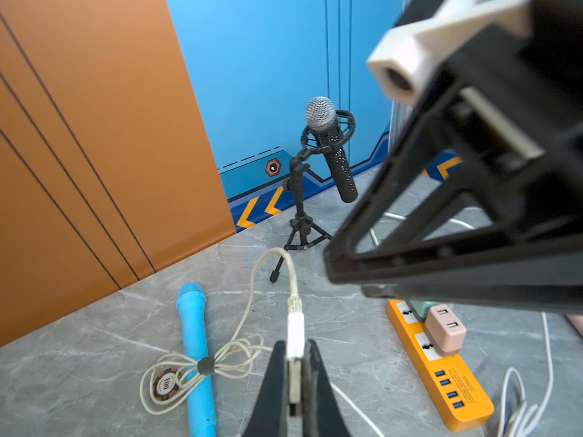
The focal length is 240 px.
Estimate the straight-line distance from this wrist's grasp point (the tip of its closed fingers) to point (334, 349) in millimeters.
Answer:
312

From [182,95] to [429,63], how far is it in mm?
476

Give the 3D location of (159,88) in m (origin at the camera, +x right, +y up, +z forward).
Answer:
(-0.230, 0.212, 0.429)

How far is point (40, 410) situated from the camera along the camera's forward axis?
36.0cm

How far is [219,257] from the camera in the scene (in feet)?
1.825

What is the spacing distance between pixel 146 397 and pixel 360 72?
766 mm

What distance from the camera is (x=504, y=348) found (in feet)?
1.116

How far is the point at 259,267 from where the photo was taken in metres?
0.515

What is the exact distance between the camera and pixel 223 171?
55.8 cm

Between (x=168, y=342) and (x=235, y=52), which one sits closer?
(x=168, y=342)

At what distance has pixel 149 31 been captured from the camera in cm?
39.1

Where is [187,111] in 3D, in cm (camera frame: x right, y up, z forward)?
(-19.7, 19.0, 46.7)

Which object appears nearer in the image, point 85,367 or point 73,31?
point 73,31

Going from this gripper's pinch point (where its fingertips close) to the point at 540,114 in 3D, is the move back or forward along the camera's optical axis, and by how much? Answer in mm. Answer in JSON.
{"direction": "back", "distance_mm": 47}

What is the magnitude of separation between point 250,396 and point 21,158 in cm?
47.3

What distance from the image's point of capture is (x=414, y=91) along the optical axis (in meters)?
0.083

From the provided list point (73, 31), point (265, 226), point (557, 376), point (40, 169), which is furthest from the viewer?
point (265, 226)

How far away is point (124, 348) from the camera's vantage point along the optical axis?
41.6cm

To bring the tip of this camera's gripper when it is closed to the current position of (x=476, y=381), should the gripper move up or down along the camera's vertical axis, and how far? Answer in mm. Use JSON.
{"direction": "down", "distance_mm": 133}

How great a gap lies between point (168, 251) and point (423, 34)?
0.600 m

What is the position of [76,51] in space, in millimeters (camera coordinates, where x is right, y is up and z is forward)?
(-313, 228, 359)

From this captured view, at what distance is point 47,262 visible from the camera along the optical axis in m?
0.452

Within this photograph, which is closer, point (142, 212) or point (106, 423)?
point (106, 423)

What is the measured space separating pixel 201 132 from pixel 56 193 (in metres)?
0.256

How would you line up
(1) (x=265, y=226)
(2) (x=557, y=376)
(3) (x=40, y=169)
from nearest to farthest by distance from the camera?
(2) (x=557, y=376) → (3) (x=40, y=169) → (1) (x=265, y=226)

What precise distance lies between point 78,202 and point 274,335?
1.320 feet

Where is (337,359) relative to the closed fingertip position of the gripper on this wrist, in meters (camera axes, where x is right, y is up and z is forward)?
(0.066, -0.144, 0.263)
